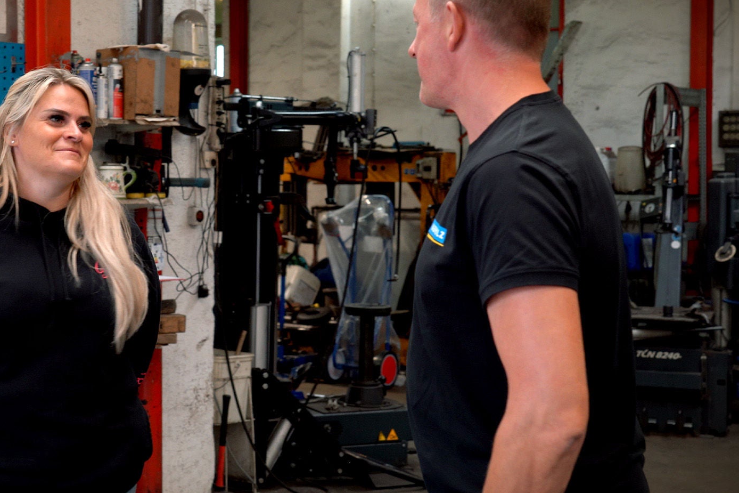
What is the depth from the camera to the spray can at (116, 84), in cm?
347.9
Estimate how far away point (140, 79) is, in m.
3.48
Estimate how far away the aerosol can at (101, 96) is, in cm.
347.3
